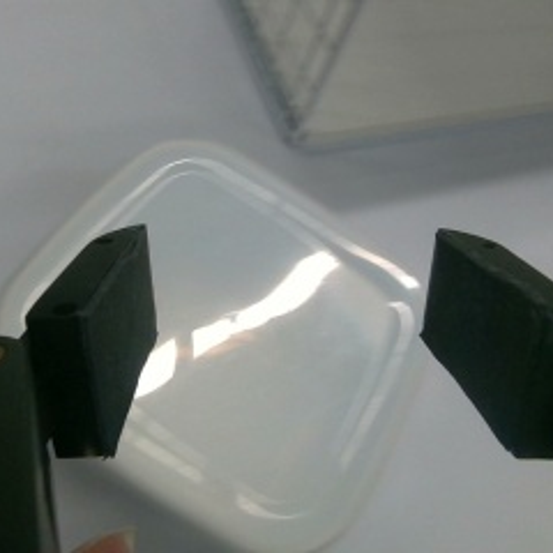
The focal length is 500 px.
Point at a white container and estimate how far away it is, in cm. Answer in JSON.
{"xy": [284, 369], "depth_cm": 21.8}
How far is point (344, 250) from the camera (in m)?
0.25
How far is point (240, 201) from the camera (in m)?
0.25
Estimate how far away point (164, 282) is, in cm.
22.1
